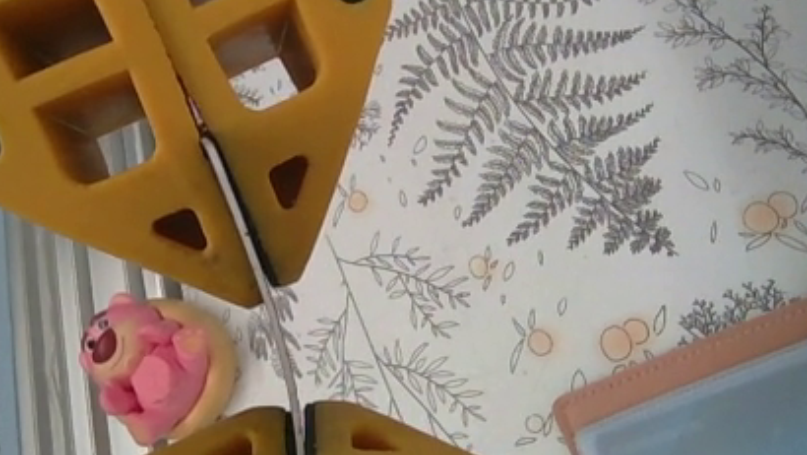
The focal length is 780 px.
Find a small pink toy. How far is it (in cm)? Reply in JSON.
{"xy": [150, 361], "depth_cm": 29.7}
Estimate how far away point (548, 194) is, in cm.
27.8
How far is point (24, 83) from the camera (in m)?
0.079
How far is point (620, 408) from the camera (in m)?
0.240
